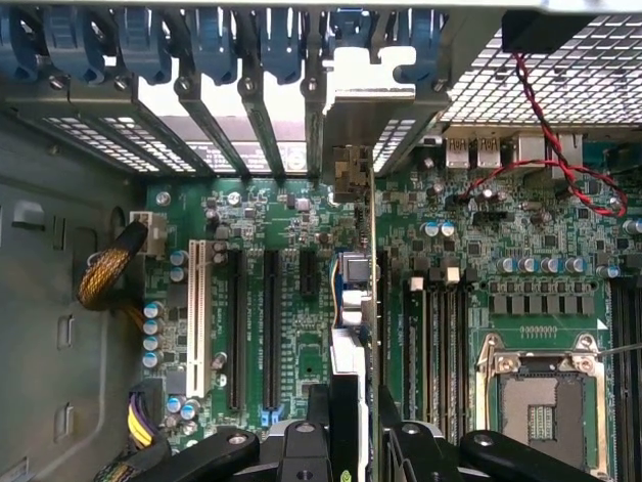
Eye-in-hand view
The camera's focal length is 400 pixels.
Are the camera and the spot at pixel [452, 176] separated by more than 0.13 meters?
yes
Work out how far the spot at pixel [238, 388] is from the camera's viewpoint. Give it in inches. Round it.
It's roughly 9 inches from the lens.
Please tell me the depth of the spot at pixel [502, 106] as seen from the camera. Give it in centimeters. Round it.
Depth: 18 centimeters.
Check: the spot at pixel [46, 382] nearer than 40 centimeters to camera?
yes
